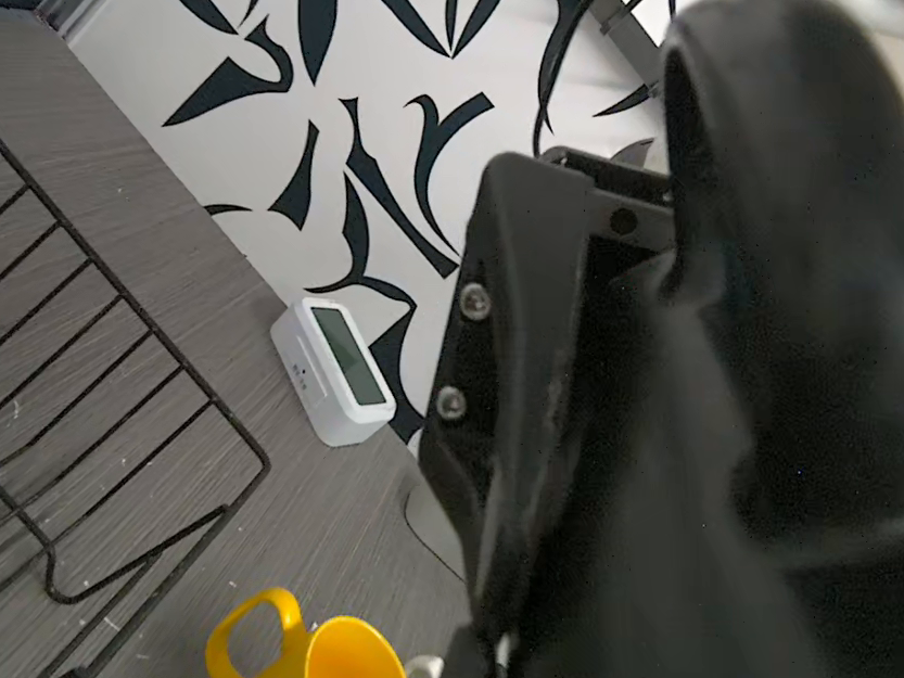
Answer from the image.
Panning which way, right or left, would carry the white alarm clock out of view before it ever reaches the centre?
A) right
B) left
A) right
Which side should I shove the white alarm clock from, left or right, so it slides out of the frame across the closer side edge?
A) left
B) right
B) right
